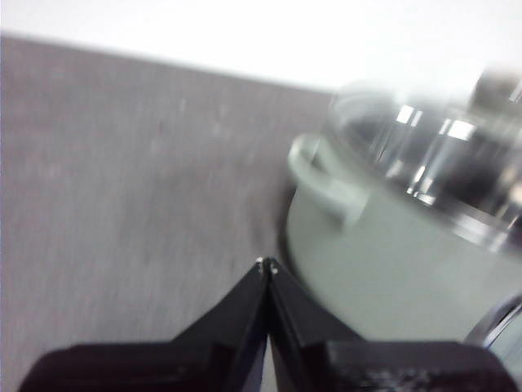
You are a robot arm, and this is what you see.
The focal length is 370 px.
From the end effector fingertips to the lid near [450, 154] it is 304 mm.
